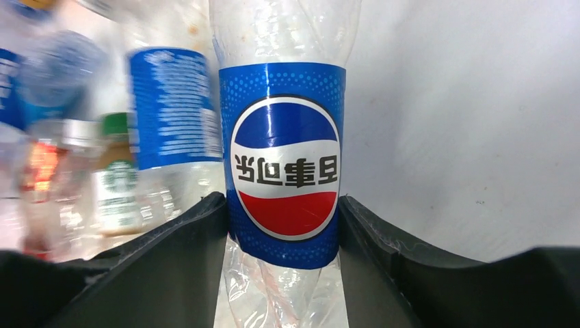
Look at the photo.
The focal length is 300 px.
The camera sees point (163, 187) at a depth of 8.1 in.
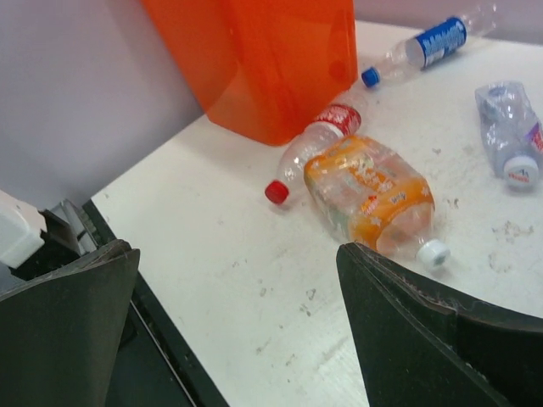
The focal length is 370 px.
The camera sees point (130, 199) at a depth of 25.9 in.
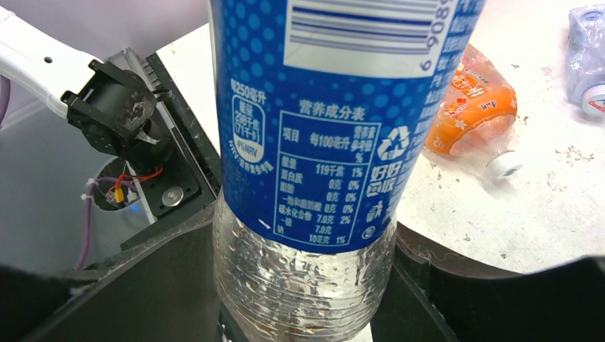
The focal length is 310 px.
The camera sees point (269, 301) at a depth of 3.3 in.
